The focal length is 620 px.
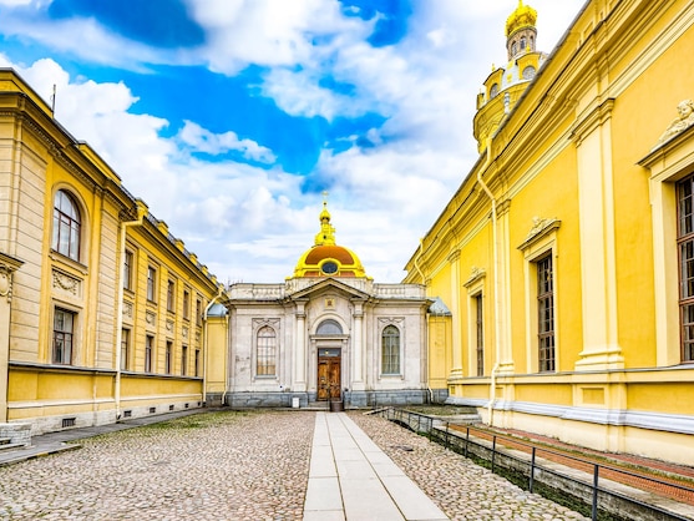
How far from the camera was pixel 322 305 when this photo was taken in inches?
1197

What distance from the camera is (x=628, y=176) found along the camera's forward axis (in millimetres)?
11569

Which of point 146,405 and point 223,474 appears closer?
point 223,474

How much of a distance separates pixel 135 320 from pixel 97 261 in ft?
15.5

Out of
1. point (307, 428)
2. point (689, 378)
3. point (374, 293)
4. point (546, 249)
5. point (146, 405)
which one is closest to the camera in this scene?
point (689, 378)

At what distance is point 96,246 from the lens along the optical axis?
64.6ft

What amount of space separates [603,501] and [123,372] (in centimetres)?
1790

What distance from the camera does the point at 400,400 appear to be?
30.1 meters

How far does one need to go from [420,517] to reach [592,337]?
7142mm

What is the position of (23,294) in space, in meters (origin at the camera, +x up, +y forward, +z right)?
(-0.84, 15.10, -7.92)

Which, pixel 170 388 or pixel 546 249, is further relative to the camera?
pixel 170 388

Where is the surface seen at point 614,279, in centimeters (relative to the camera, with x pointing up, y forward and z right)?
(-37, 1192, 511)

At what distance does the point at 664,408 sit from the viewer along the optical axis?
33.3 ft

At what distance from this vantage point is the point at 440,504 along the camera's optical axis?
7.71 m

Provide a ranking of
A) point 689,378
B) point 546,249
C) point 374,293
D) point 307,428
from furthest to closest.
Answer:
point 374,293 > point 307,428 > point 546,249 > point 689,378

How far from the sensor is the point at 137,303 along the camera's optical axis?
24083mm

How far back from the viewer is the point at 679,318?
33.8ft

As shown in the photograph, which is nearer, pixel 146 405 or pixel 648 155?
pixel 648 155

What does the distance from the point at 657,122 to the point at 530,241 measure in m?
6.33

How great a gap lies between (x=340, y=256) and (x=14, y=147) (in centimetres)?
3400

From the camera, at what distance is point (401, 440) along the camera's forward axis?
15.0 meters

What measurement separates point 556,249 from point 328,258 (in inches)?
1286

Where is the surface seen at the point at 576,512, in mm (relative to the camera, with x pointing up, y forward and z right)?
(-2922, 7235, 2654)
